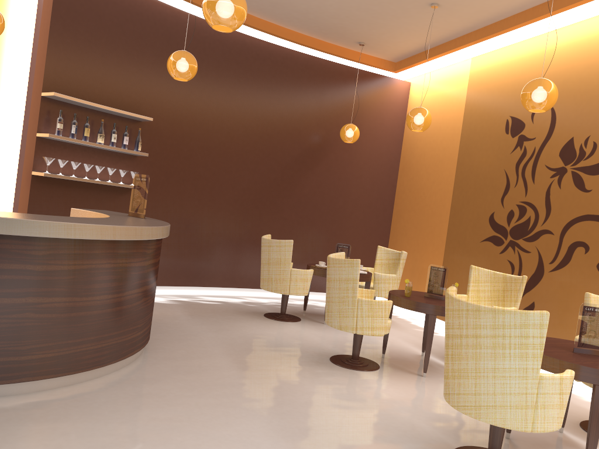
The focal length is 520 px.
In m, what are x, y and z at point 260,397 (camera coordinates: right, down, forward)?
(-0.28, 1.24, 3.72)

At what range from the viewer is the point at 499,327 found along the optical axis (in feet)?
9.08

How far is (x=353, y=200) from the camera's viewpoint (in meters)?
8.58

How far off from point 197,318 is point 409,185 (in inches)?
170

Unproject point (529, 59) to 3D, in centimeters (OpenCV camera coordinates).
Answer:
(284, -203, 640)

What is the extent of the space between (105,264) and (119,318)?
1.47 ft

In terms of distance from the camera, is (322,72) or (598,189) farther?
(322,72)

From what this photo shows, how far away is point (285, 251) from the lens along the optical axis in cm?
618

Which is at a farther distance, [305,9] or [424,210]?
[424,210]

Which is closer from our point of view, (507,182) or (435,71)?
(507,182)

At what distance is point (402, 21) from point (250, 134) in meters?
2.61

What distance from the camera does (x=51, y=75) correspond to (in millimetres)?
5726

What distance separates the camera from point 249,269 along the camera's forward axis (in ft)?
25.8

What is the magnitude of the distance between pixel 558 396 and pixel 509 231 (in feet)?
12.7

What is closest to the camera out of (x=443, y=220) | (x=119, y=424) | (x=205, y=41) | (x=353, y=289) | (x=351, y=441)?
(x=119, y=424)

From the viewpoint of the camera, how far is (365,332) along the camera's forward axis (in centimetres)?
460

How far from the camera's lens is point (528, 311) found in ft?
8.87

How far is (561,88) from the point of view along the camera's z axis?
232 inches

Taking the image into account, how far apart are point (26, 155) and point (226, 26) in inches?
134

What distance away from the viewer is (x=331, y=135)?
833cm

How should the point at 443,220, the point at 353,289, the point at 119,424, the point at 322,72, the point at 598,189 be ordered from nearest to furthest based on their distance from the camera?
the point at 119,424, the point at 353,289, the point at 598,189, the point at 443,220, the point at 322,72

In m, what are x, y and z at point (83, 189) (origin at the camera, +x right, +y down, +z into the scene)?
(-2.58, -0.42, 6.19)

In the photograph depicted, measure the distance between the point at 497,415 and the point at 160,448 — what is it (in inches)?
71.8
